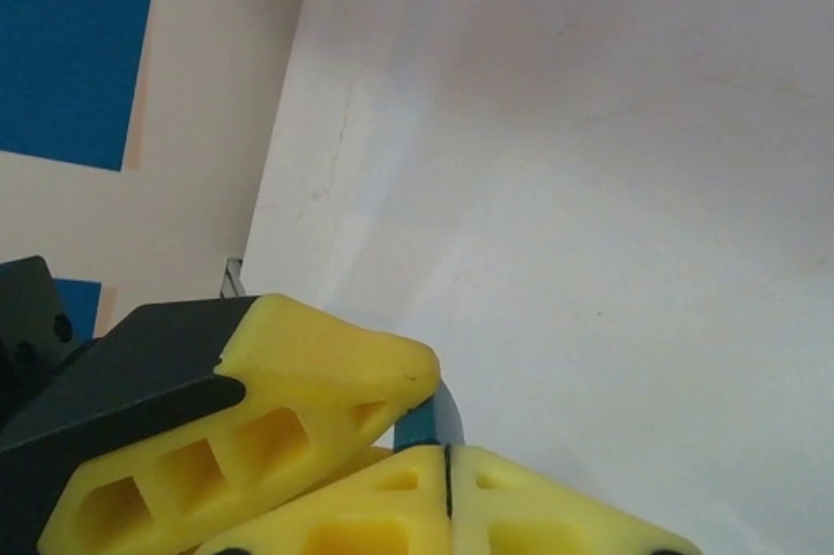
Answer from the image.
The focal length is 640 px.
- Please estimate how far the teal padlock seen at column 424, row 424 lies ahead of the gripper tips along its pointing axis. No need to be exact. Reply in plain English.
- The axial distance from the jaws to the teal padlock seen at column 424, row 424 is 0.01 m.
